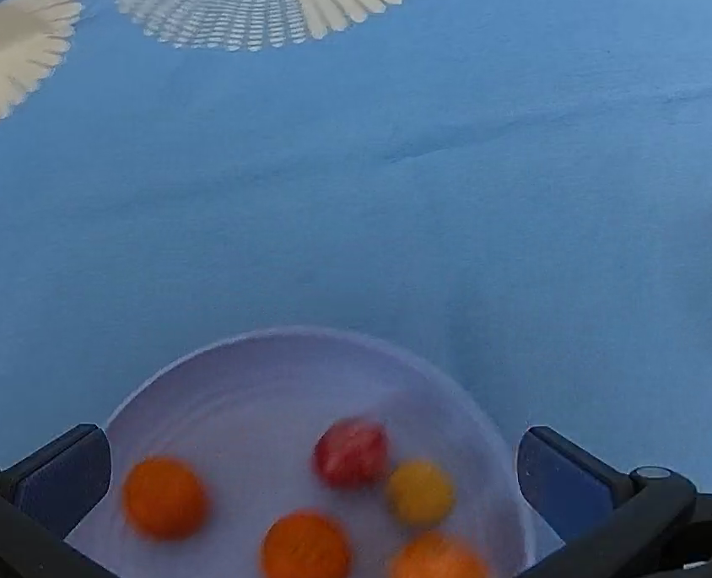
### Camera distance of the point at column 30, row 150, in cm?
approx. 39.2 cm

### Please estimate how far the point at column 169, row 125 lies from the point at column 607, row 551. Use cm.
approx. 36.9 cm

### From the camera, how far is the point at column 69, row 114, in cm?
approx. 40.2 cm

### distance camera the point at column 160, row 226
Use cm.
approx. 34.5 cm

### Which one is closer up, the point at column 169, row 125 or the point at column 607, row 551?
the point at column 607, row 551

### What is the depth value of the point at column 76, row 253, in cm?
approx. 34.5 cm

